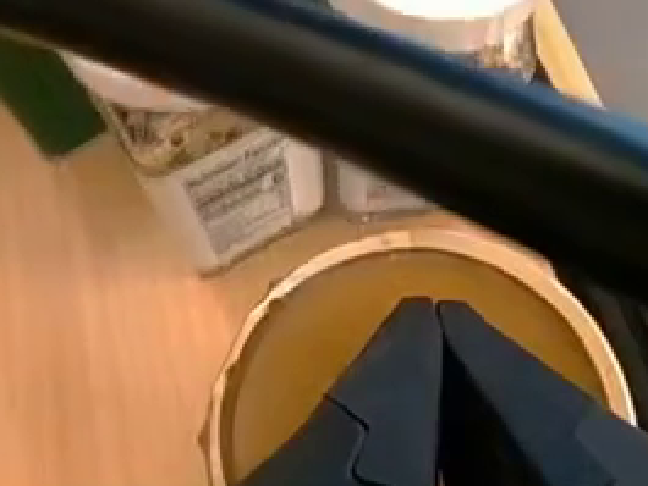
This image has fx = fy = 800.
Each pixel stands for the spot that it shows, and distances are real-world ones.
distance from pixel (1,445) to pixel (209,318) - 6.3 cm
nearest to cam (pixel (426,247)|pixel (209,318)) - pixel (426,247)
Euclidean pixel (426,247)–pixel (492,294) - 1.3 cm
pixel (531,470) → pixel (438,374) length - 2.0 cm
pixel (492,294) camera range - 12.4 cm
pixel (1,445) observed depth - 21.6 cm
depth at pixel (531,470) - 6.3 cm
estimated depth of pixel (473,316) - 10.0 cm
